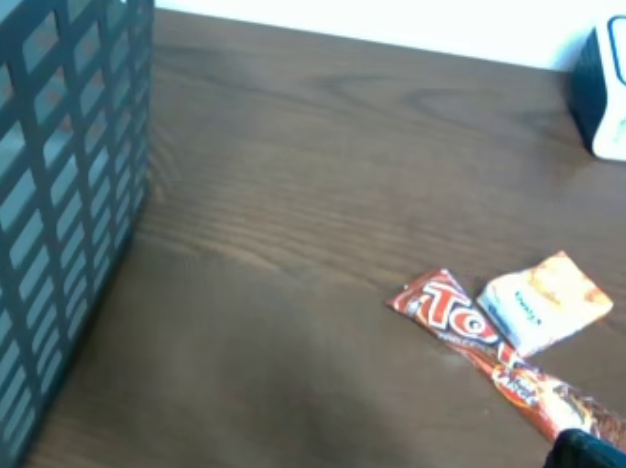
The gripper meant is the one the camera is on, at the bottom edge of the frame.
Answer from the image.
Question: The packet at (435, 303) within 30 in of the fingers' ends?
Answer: yep

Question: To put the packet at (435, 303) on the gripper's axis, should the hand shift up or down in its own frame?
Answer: down

